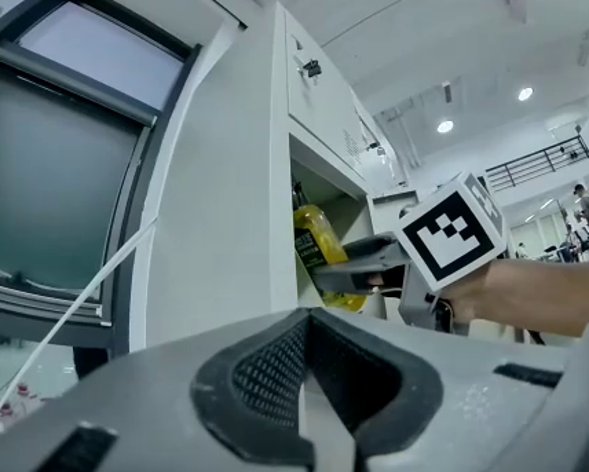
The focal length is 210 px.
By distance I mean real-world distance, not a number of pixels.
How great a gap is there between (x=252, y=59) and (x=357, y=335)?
0.432 metres

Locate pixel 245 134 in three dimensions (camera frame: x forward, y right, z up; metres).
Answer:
(0.237, -0.063, 0.127)

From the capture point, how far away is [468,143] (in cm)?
429.0

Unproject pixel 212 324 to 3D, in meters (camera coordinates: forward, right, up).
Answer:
(0.212, -0.088, -0.096)

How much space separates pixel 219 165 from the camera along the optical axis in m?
0.270

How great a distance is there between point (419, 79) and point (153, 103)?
1.968 meters

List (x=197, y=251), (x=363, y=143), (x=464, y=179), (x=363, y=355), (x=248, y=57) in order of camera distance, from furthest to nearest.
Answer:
1. (x=363, y=143)
2. (x=248, y=57)
3. (x=197, y=251)
4. (x=464, y=179)
5. (x=363, y=355)

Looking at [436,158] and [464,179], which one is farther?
[436,158]

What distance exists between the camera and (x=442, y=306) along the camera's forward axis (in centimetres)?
17.0

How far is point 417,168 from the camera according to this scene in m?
5.276

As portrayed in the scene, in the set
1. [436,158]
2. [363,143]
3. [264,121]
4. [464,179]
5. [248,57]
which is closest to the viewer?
[464,179]

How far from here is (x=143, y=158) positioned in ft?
2.279

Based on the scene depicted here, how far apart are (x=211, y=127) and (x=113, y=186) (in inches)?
25.32

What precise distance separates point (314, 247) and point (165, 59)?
4.841ft

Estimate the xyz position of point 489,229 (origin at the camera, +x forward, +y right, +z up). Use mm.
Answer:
(115, 138, 0)

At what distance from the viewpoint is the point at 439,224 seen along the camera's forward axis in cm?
13.7

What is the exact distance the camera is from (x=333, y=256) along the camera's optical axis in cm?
25.4

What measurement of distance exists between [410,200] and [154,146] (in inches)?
36.62

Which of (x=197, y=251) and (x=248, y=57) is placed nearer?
(x=197, y=251)

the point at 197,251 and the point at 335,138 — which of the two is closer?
the point at 197,251

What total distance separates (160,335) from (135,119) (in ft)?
2.818

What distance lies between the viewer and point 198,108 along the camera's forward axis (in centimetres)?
45.1

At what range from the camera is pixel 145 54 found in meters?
0.766
